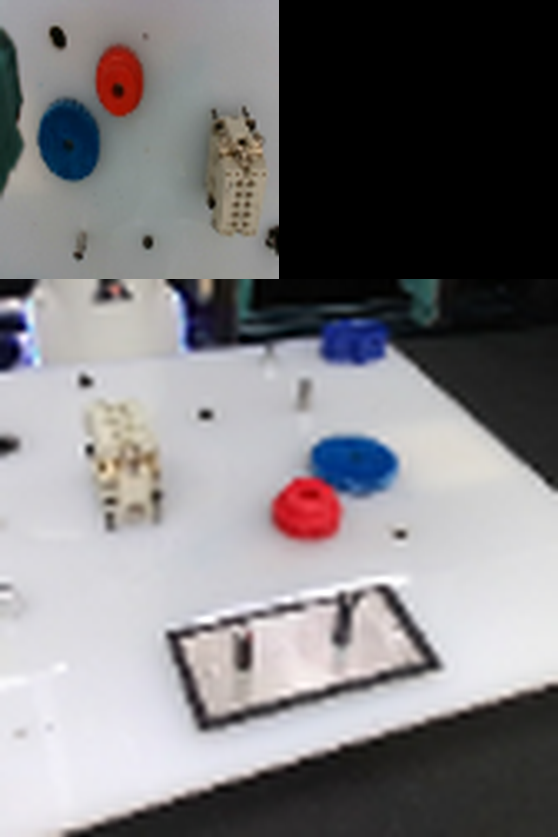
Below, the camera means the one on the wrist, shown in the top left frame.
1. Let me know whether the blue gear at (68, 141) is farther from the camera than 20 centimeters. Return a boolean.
true
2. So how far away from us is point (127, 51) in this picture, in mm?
252
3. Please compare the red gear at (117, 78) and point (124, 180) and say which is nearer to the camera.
red gear at (117, 78)
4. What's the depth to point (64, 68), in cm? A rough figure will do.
27
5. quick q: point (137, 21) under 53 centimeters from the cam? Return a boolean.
true
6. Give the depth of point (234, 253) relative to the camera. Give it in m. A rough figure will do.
0.34
